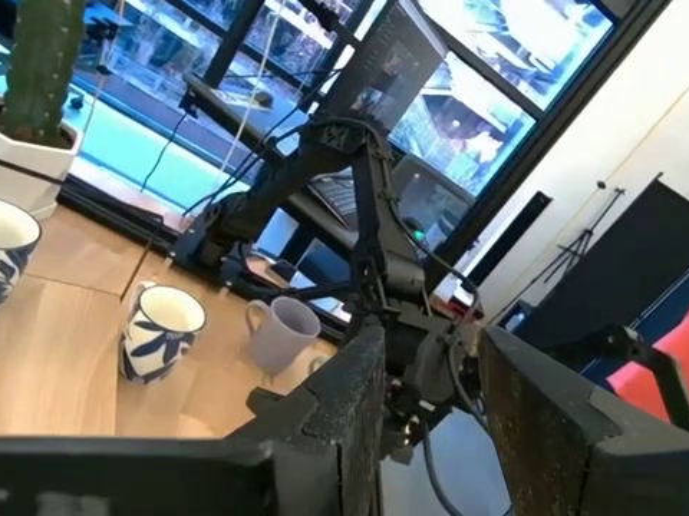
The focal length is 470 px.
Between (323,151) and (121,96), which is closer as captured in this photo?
(323,151)

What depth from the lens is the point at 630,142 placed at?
2.85m

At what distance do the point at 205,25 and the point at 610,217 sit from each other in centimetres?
300.6

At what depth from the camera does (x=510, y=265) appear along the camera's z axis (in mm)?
3287

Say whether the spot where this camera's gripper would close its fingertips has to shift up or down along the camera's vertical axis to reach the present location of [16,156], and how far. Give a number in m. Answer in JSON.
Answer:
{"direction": "up", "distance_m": 0.150}

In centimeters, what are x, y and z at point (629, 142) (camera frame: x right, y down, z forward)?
(184.9, -75.1, 284.6)

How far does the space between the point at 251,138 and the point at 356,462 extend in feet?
4.24

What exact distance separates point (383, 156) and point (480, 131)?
317.4cm

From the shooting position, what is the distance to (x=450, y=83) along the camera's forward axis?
337.8 centimetres

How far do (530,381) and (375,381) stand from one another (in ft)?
0.09

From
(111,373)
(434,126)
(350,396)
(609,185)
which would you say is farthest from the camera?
(434,126)

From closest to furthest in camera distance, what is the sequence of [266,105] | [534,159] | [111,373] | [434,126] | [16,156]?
[111,373], [16,156], [534,159], [266,105], [434,126]

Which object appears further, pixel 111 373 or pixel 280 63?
pixel 280 63

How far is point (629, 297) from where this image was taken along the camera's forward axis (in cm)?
265.4

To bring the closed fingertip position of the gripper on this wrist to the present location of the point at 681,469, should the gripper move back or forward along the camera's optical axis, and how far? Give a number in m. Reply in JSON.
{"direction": "back", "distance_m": 0.068}

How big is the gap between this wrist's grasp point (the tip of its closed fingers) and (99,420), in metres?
0.50

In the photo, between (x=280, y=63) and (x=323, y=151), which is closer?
(x=323, y=151)

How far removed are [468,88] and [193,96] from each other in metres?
2.56

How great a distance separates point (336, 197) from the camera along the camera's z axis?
55.41 inches

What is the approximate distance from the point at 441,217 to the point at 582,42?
1.93 m

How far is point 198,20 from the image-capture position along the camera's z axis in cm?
314.0

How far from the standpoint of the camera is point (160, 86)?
3.33m

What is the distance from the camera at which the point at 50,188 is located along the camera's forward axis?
0.70 meters

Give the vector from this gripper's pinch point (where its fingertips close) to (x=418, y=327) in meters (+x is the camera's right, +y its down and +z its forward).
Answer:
(0.049, 0.045, 0.322)

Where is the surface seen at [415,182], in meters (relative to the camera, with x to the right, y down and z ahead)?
(0.379, -0.397, 2.433)

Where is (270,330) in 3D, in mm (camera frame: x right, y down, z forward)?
(-110, 111, 721)

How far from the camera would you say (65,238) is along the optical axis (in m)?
0.74
